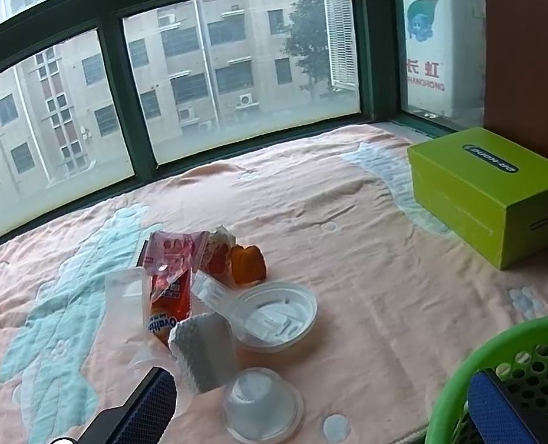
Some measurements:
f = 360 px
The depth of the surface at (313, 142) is 83.0 centimetres.
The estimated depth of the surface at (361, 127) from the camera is 86.5 centimetres.
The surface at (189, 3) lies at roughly 70.2 centimetres from the camera.
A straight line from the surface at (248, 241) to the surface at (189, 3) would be 58.5 centimetres long.
